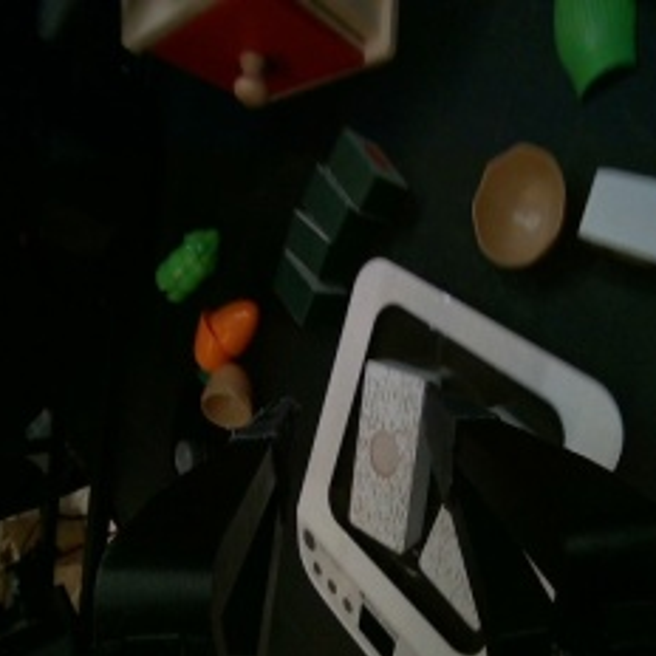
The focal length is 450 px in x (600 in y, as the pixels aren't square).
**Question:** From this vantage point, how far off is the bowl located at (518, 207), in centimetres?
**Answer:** about 22.7 centimetres

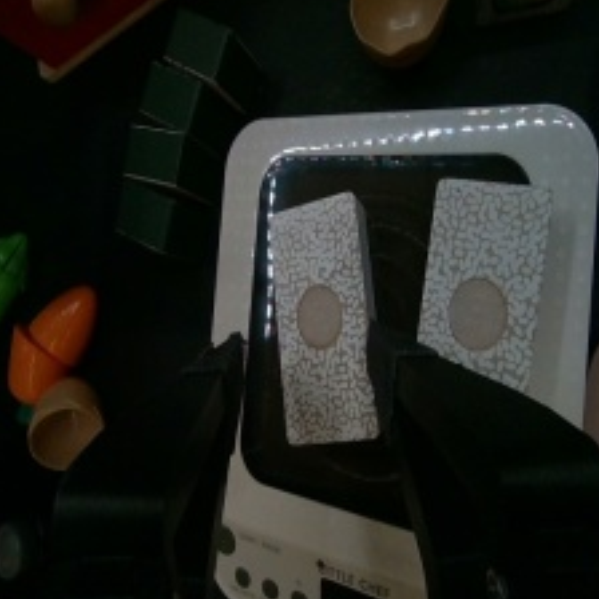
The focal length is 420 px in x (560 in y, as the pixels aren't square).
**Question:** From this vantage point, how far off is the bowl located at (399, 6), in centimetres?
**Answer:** about 19.6 centimetres

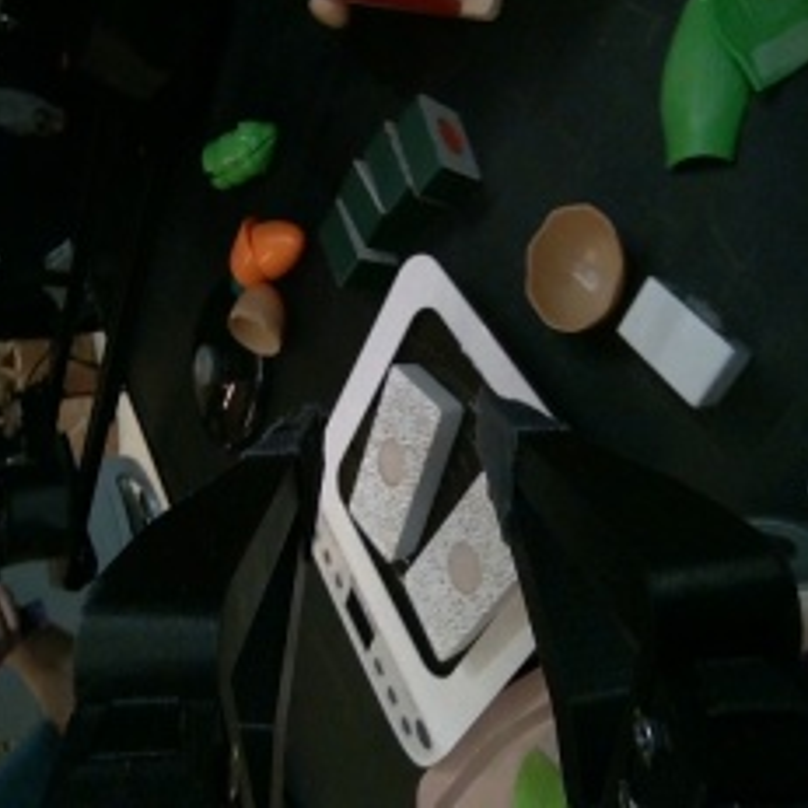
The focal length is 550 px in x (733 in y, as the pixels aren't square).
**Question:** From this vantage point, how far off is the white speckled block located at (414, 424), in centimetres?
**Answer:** about 27.7 centimetres

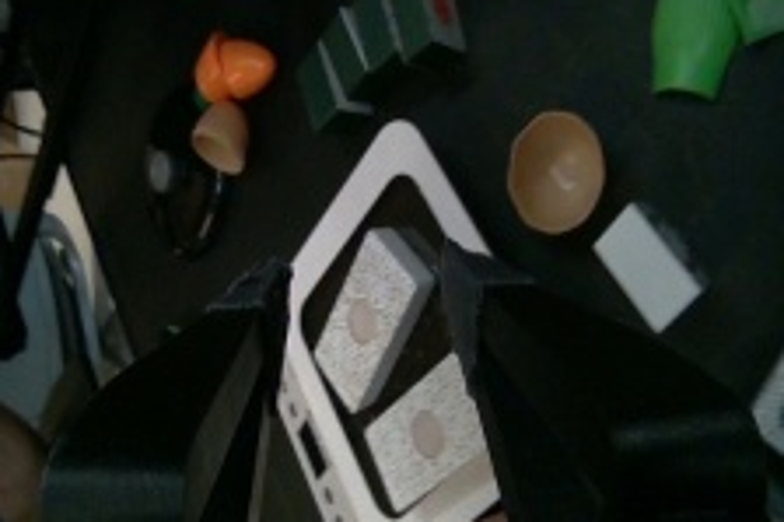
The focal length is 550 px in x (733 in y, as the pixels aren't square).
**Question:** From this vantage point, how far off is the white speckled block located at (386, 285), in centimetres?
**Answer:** about 28.9 centimetres

